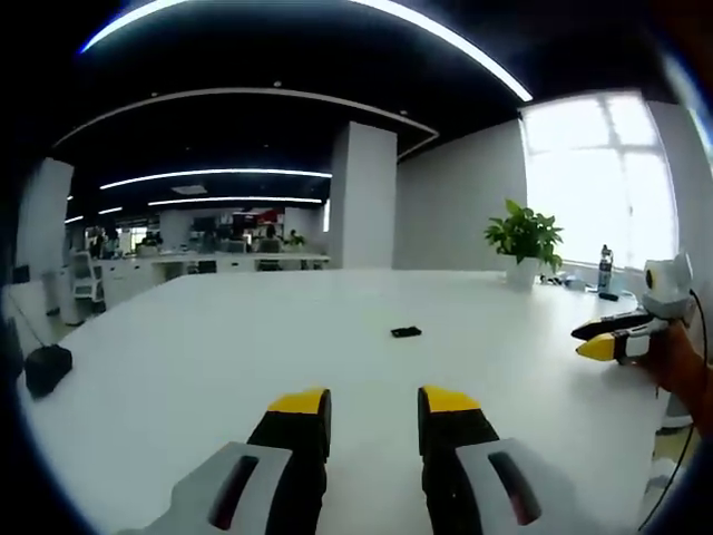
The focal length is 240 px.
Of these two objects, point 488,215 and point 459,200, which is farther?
point 459,200

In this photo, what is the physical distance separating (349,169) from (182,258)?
7.927 ft

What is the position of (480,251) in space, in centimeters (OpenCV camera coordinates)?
(141.3, -32.9, 265.6)

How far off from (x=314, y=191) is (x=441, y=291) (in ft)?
17.01

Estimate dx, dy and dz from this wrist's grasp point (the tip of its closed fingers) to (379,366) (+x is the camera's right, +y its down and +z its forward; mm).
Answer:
(15, 33, 87)

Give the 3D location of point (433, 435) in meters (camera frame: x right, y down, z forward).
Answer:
(0.023, 0.054, 0.066)

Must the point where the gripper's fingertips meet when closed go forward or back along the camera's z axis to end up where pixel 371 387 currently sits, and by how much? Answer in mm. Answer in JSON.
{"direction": "forward", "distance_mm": 53}

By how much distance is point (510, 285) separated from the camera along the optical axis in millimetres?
805

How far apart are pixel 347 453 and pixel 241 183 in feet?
18.47

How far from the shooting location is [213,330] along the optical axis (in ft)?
0.80

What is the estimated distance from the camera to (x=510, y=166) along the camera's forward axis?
2137mm

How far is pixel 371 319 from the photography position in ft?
1.17

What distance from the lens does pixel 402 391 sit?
173 millimetres

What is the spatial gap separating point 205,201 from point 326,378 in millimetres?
5573

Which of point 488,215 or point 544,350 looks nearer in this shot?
point 544,350

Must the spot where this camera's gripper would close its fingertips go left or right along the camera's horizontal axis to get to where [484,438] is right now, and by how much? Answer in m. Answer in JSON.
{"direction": "right", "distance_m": 0.042}

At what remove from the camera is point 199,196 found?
13.281 feet

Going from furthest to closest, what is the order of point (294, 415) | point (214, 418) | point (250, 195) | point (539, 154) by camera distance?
1. point (250, 195)
2. point (539, 154)
3. point (214, 418)
4. point (294, 415)

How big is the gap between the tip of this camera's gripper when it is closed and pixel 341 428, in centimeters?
4.8

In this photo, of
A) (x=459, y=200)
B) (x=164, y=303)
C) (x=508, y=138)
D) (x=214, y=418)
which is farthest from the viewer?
(x=459, y=200)

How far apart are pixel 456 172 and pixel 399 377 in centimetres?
338.4

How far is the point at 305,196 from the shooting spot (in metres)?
5.14

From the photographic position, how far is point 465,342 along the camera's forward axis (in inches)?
10.69

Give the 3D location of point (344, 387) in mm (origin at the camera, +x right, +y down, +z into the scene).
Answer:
(-17, 88, 175)

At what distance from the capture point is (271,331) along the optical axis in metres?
0.27

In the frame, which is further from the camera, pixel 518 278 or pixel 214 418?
pixel 518 278

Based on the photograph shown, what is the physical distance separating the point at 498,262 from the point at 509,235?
72.25 inches
